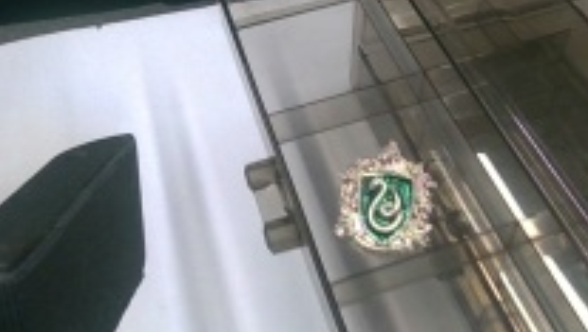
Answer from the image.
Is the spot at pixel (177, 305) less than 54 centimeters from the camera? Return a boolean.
true
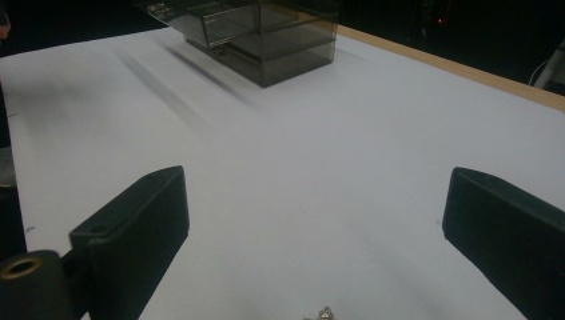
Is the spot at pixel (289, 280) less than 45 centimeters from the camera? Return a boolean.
true
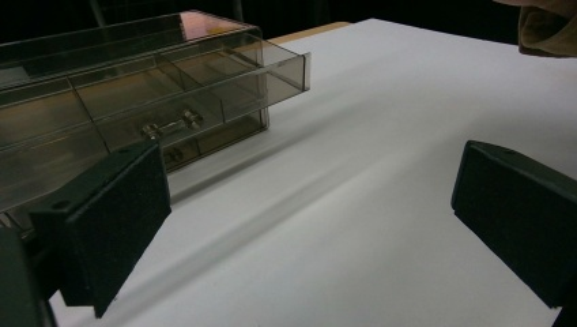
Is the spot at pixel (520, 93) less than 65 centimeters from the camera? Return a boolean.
true
